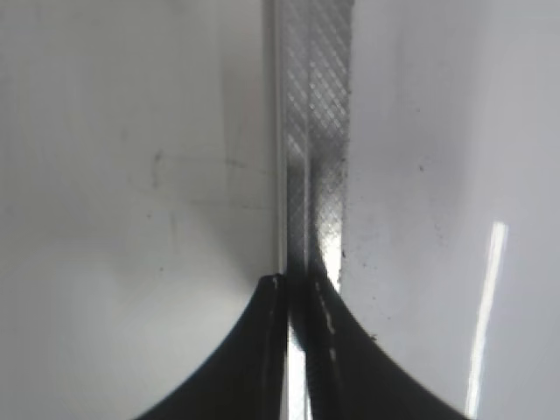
(1) Depth reading at point [163, 36]? Use a full sentence.
Solution: The camera sees point [163, 36] at a depth of 100 mm.
(2) Next: point [253, 395] or point [408, 196], which is closer to the camera? Use a full sentence.
Solution: Between point [253, 395] and point [408, 196], the one that comes first in depth is point [253, 395].
(3) What's the range from the camera to point [292, 129]? Use a full sentence.
Solution: Point [292, 129] has a depth from the camera of 107 mm.
(4) Give me the direct distance from point [253, 395] to point [292, 129]. Use a full sentence.
Solution: As the crow flies, point [253, 395] to point [292, 129] is 62 mm.
(5) Could you estimate how far point [519, 178] is from the camera? Use a full sentence.
Solution: The distance between the lens and point [519, 178] is 124 mm.
(6) Can you tell how far point [430, 149] is from the camera? Use a full sentence.
Solution: The z-distance from the camera to point [430, 149] is 117 mm.
(7) What's the depth to point [313, 272]? Use a full sentence.
Solution: From the viewpoint of this photo, point [313, 272] is 118 mm away.
